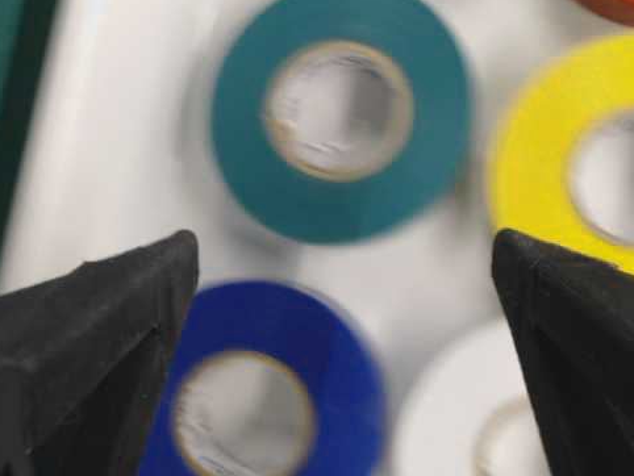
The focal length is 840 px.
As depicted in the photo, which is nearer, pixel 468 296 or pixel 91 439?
pixel 91 439

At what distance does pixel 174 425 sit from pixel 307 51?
4.01 inches

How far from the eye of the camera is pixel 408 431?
0.685ft

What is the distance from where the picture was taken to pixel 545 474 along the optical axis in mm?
219

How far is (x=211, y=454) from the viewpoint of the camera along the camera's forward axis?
0.216 meters

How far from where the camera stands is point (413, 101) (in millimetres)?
209

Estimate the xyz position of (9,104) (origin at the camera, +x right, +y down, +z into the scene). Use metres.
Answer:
(-0.090, -0.039, 0.245)

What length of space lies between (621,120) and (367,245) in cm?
7.3

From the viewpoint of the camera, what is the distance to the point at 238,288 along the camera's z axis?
215mm

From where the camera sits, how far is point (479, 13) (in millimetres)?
228

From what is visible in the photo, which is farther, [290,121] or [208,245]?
[208,245]

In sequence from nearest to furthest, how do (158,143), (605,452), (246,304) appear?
1. (605,452)
2. (246,304)
3. (158,143)

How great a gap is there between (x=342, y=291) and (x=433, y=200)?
40 millimetres

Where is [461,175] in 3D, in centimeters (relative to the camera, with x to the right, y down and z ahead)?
(3.9, -1.7, 22.6)

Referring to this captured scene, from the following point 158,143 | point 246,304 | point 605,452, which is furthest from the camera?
point 158,143

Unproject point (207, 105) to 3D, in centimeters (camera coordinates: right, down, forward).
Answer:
(-2.9, -3.4, 21.7)

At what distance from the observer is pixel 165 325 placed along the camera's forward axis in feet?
0.497

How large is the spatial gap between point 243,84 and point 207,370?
7.4 centimetres

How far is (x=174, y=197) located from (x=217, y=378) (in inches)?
2.11

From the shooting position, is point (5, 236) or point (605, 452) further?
point (5, 236)

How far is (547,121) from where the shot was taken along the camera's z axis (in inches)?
8.02

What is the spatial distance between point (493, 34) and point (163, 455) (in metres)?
0.142

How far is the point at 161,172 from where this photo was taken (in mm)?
236
